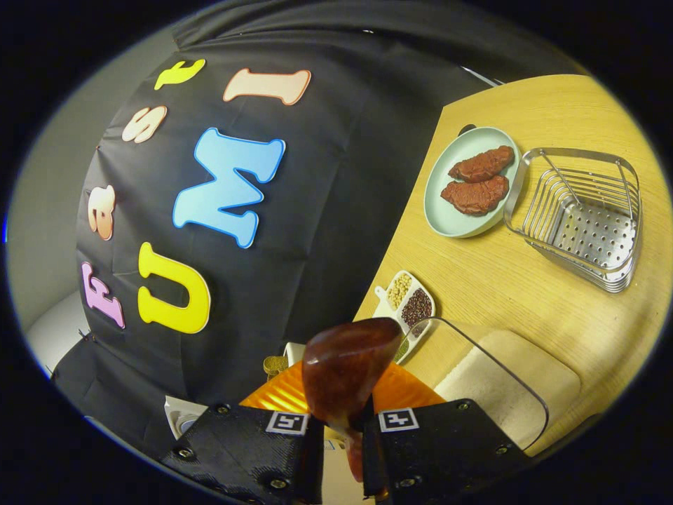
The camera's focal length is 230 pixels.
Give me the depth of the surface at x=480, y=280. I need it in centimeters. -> It's 24.1 centimeters away.
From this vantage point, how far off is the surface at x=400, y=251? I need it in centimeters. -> 48.0 centimeters, roughly.
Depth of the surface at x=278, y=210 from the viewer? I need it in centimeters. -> About 58.9 centimeters.
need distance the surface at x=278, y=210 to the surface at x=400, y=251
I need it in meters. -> Estimated: 0.340 meters.
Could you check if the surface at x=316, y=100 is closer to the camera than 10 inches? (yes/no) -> No
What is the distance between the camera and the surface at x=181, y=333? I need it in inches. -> Approximately 23.7 inches.
